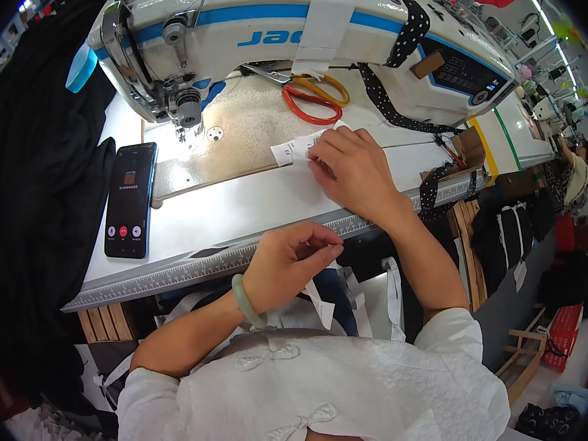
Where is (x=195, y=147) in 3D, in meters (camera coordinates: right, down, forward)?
(-0.137, -0.103, 0.284)

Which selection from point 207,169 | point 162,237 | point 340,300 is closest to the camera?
point 162,237

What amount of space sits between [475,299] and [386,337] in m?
0.447

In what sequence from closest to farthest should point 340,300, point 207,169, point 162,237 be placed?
point 162,237 → point 207,169 → point 340,300

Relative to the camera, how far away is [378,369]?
207 millimetres

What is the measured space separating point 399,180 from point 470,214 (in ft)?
2.249

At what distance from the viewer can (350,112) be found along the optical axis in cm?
33.4

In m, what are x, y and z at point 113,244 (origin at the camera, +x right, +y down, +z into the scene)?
(-0.242, 0.030, 0.232)

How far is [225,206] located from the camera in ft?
0.922

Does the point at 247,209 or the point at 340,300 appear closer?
the point at 247,209

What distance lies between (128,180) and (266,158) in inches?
7.82

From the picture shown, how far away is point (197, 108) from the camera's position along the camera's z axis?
164mm

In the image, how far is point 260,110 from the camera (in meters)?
0.308

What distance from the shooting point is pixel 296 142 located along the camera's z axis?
0.307 m

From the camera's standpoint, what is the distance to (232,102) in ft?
0.995

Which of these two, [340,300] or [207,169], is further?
[340,300]

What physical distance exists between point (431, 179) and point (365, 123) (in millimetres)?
141

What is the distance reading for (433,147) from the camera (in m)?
0.355

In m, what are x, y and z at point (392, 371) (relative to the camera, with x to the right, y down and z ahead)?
(0.117, 0.175, 0.204)

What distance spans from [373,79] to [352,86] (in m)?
0.069

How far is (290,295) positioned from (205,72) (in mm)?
228

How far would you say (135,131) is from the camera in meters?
0.272
